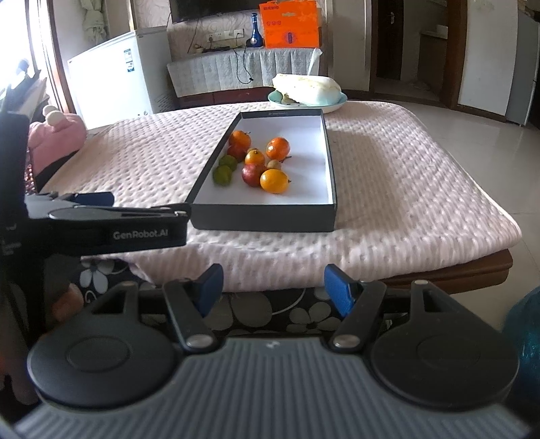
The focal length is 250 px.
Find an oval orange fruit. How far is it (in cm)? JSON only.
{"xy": [274, 180], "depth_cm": 32.5}
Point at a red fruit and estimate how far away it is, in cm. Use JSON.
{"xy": [252, 173], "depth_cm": 34.4}
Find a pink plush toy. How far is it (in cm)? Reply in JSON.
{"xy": [64, 134], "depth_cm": 48.3}
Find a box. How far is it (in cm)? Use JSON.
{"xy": [291, 23], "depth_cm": 142.1}
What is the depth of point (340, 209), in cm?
30.8
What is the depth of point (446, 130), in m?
1.663
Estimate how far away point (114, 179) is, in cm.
42.1
